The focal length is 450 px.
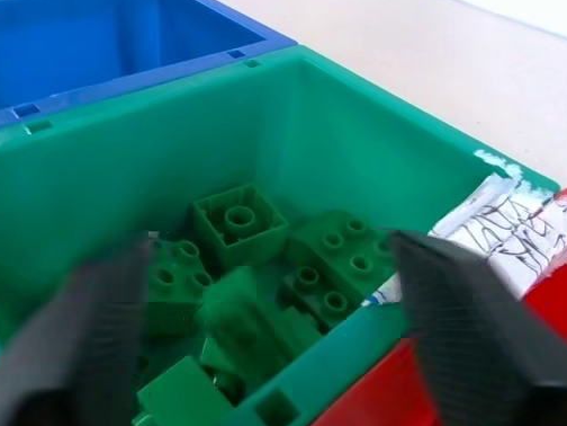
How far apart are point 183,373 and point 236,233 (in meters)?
0.077

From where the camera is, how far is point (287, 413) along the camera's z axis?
9.6 cm

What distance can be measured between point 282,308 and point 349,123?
8.5 cm

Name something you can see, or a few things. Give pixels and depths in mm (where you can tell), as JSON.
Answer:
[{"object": "blue bin", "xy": [30, 43]}, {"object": "green bin", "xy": [123, 98], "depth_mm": 154}, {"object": "white scribbled label", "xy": [504, 219], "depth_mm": 141}]

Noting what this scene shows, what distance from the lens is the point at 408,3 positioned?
515 mm

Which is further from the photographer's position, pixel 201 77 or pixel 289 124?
pixel 289 124

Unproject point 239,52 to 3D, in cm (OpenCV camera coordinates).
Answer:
(-2.0, -7.0, 19.3)

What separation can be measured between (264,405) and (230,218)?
4.43 inches

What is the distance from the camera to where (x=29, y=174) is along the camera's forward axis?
13.6 cm

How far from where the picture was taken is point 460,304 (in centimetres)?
7.4

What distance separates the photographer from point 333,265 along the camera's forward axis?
0.612 ft

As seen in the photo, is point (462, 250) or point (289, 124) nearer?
point (462, 250)

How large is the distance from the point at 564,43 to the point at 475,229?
0.432 m

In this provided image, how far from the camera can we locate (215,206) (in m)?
0.201

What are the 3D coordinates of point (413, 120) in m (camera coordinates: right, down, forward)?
(0.050, -0.036, 0.174)

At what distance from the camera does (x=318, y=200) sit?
0.718ft

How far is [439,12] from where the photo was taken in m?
0.500
